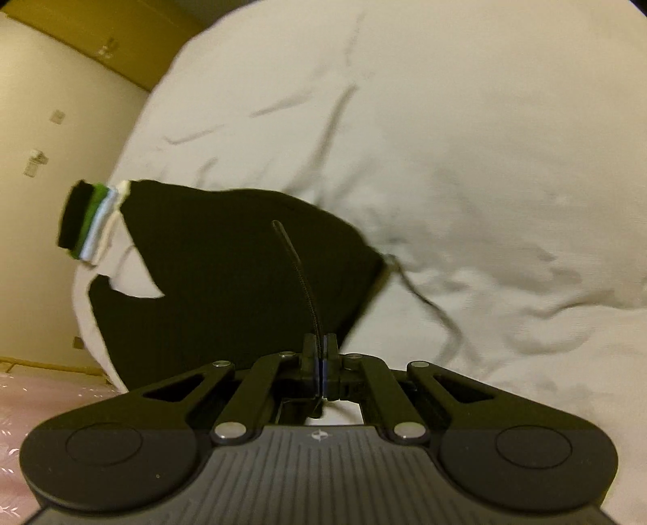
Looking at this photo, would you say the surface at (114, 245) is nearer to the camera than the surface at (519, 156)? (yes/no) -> no
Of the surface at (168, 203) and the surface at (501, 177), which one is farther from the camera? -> the surface at (168, 203)
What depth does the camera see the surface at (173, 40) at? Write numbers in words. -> one hundred fifty-nine centimetres
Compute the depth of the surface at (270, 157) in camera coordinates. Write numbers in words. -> forty-six centimetres
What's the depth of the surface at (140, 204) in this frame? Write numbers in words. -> seventy-one centimetres
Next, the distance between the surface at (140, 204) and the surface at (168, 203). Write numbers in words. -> nineteen centimetres
